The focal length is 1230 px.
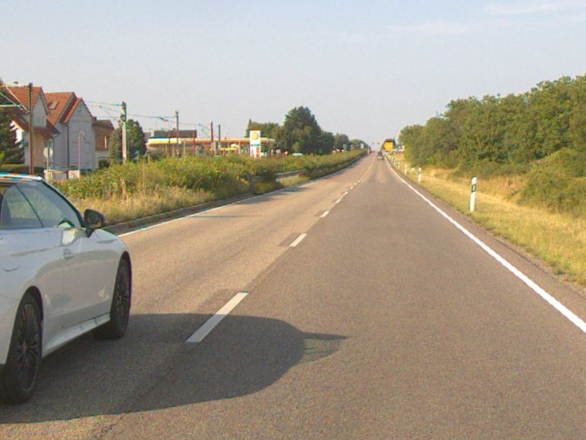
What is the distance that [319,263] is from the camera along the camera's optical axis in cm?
1894

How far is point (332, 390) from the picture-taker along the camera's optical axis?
844 cm

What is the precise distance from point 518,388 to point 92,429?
2968 mm

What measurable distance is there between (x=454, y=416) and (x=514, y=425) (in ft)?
1.49

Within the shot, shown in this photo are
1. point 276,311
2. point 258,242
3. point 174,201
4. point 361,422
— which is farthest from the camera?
point 174,201

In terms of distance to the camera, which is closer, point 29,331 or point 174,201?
point 29,331

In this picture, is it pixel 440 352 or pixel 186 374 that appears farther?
pixel 440 352

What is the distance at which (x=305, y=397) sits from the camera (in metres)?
8.24

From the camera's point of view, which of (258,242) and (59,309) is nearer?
(59,309)

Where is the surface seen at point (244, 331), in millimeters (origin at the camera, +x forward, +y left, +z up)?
(11338, 437, -969)

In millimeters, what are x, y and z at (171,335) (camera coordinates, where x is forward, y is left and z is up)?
(11124, 1066, -975)

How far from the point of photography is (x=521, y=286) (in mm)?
15289

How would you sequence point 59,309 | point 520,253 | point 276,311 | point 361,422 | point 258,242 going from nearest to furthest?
point 361,422 < point 59,309 < point 276,311 < point 520,253 < point 258,242

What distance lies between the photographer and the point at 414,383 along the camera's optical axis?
28.5 ft

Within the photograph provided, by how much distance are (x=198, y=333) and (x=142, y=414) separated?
359 centimetres

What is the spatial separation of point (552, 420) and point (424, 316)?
16.2 ft

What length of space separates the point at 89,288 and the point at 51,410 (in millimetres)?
1814

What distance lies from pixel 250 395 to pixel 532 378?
83.2 inches

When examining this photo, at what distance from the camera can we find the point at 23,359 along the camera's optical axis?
26.1ft

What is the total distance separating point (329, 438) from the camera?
7027mm

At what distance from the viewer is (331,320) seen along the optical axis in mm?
12135

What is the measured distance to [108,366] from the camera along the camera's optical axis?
374 inches

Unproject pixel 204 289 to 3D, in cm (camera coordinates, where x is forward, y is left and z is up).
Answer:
(1503, 106, -79)
